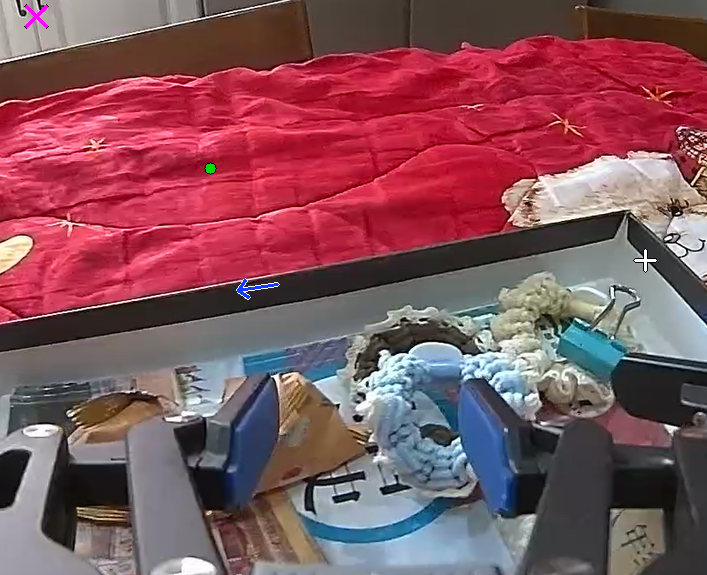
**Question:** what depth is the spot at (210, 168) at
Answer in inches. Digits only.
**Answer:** 16

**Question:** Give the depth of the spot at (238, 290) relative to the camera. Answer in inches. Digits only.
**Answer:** 10

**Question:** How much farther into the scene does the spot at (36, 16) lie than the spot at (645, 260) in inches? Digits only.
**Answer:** 45

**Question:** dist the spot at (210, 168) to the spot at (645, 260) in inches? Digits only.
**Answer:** 11

